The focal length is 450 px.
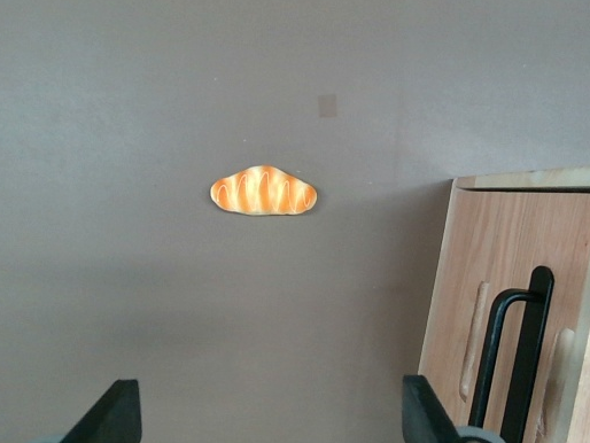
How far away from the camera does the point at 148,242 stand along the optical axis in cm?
60.7

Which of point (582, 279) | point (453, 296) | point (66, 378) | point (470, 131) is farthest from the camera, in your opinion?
point (66, 378)

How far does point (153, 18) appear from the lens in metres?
0.586

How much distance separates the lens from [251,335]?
0.611 m

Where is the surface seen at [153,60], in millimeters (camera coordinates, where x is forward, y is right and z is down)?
(590, -188, -214)

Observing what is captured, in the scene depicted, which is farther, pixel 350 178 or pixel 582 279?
pixel 350 178

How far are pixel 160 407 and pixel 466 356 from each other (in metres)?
0.421

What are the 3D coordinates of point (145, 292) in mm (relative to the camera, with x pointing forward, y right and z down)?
(612, -205, 97)

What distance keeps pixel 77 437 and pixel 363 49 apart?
563mm

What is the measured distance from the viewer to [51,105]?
599mm

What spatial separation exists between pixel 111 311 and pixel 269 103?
356mm

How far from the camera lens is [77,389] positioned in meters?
0.627

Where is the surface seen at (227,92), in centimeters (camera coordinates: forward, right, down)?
(59.0, -8.9, -17.1)

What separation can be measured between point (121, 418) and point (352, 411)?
0.540 meters

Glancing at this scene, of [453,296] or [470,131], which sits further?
[470,131]

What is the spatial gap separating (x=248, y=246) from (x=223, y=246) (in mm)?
34

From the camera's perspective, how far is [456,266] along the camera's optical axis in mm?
532

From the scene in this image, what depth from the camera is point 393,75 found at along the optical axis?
1.905ft

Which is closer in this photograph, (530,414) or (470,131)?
(530,414)

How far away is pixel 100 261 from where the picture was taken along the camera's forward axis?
0.612 m

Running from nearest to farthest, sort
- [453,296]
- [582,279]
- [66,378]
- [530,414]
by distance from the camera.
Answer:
[582,279]
[530,414]
[453,296]
[66,378]

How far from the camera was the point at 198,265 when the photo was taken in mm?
607

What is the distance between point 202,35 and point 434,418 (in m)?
0.577
